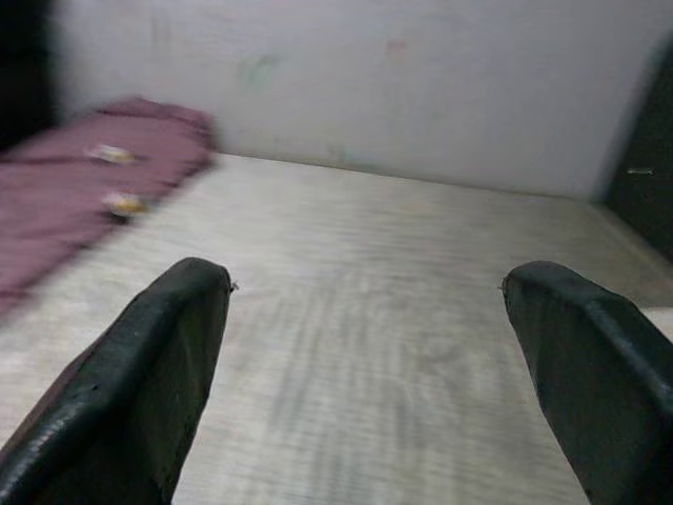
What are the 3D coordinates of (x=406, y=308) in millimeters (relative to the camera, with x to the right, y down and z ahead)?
(128, 112, 777)

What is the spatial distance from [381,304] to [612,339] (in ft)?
2.365

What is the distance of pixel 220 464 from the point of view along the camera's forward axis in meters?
0.487

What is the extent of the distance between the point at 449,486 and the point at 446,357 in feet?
0.711

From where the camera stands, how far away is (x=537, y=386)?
9.3 centimetres

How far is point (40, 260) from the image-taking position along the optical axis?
0.778 metres

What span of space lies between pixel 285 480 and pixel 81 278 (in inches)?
21.57

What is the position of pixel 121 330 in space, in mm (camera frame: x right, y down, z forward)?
(-32, 13, 65)

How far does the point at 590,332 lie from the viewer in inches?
2.86

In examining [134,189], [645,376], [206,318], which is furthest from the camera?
[134,189]

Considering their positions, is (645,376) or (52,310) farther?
(52,310)

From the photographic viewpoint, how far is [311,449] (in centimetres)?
51.3

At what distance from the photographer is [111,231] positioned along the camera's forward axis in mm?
930

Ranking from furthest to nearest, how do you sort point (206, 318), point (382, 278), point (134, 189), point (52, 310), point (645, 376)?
1. point (134, 189)
2. point (382, 278)
3. point (52, 310)
4. point (206, 318)
5. point (645, 376)

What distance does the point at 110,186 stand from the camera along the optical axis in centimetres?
105.4

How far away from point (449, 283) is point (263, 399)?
456mm

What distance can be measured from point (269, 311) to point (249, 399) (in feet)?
0.619

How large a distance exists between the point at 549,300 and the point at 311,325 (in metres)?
0.646

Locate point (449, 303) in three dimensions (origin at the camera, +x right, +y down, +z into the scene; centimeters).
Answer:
(21.3, 10.7, 80.6)

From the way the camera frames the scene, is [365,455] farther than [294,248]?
No

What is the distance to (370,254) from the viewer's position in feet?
3.079

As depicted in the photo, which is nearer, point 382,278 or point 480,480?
point 480,480

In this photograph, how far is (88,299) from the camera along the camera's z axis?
73.1 cm
